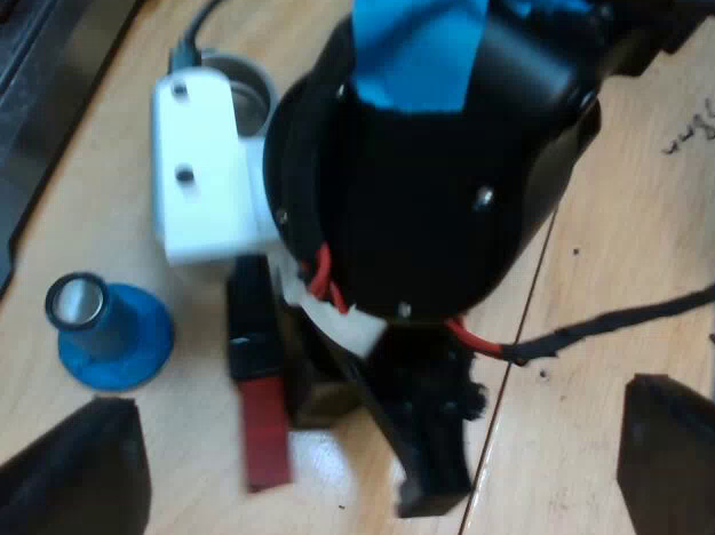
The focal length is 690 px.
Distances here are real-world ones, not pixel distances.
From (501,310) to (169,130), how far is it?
202 mm

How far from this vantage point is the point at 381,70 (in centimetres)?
14.8

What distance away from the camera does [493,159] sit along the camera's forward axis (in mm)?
148

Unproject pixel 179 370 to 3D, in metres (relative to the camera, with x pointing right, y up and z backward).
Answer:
(-0.084, -0.049, -0.329)

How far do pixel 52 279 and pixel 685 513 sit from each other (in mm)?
309

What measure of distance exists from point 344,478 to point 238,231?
0.163 meters

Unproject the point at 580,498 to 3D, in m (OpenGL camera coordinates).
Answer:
(0.105, -0.109, -0.326)

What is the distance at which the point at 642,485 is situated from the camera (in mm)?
111

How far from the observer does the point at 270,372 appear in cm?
30.9

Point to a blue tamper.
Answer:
(105, 332)

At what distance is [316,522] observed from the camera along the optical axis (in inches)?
12.31

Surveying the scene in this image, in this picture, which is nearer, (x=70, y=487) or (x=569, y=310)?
(x=70, y=487)

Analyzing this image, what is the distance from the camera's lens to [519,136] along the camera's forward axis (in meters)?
0.144

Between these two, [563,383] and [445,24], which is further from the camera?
[563,383]

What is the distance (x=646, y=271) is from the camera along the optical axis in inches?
14.42

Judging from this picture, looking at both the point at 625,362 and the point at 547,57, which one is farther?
the point at 625,362

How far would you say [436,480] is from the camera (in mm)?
198

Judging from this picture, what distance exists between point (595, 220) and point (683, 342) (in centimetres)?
7.7
